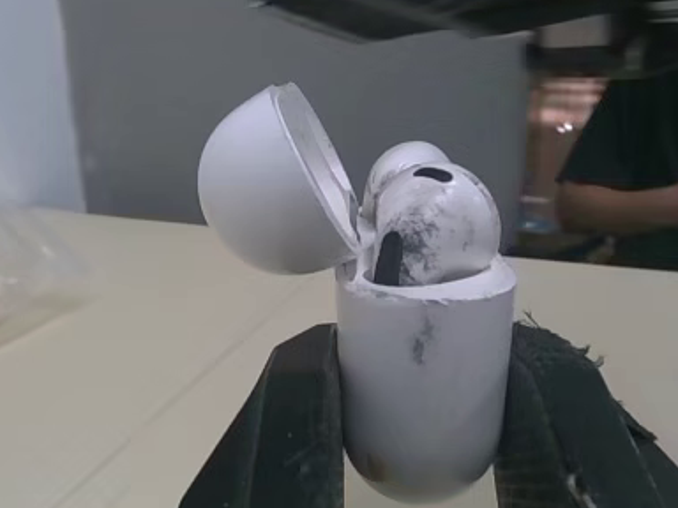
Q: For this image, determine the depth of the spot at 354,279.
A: 7.8 cm
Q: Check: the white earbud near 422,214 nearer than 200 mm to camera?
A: yes
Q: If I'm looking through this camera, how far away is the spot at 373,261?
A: 7.8 cm
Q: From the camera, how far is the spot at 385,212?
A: 7.9 cm
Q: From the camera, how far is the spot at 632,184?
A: 89.6 cm
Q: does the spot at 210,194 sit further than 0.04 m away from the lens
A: yes
